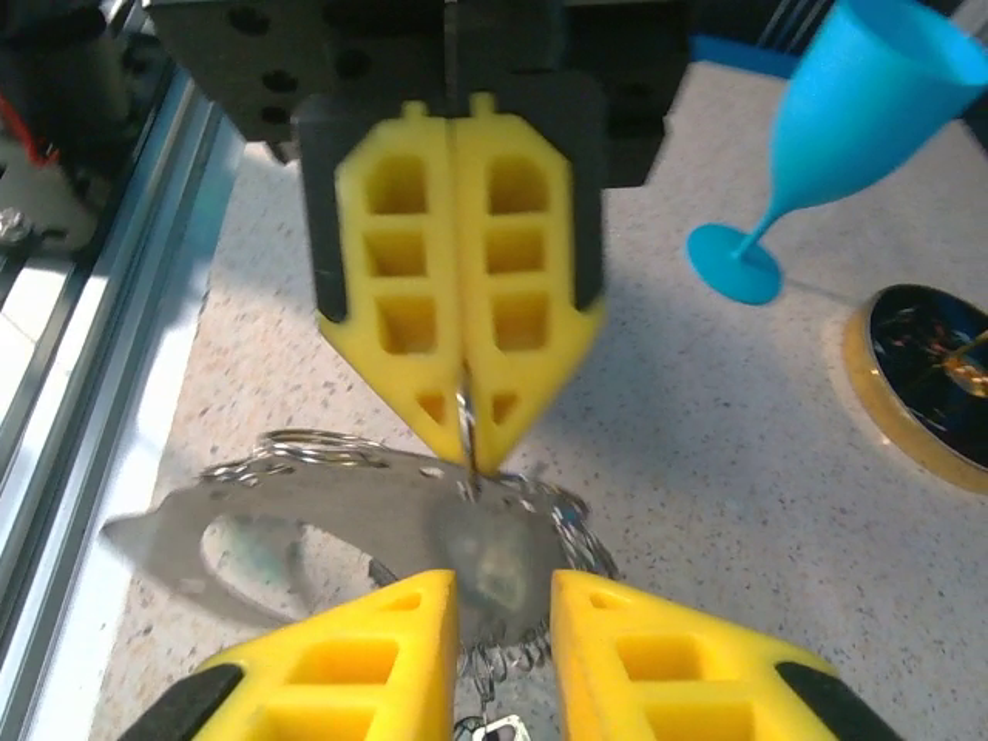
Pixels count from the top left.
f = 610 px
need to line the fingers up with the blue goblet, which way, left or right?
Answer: Right.
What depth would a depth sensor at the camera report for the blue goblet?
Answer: 276 millimetres.
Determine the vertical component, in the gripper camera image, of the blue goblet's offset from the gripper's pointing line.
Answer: 77 millimetres up.
